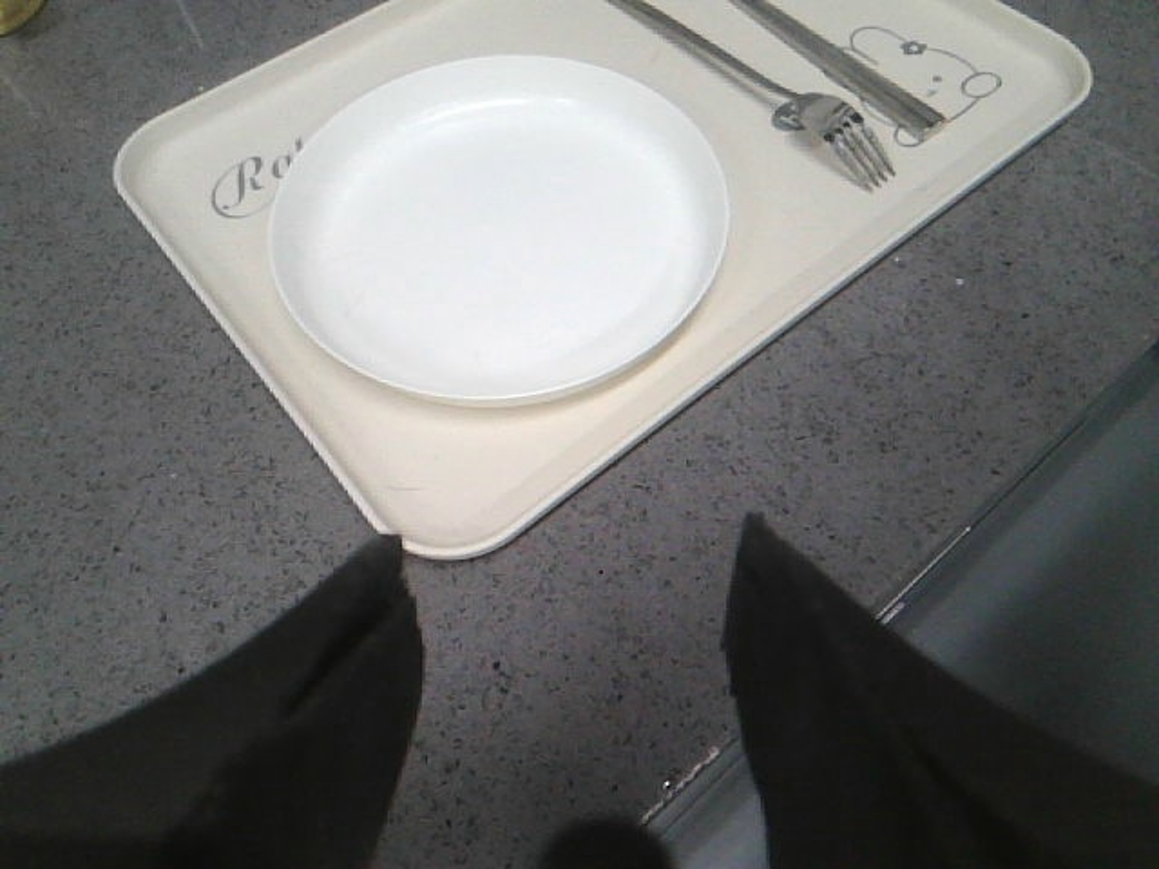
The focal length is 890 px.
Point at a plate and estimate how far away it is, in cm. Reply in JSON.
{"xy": [500, 227], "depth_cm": 37.4}
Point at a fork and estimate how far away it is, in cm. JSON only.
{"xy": [823, 116], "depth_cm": 39.4}
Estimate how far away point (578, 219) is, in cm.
37.4
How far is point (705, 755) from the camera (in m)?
0.26
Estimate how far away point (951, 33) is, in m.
0.43
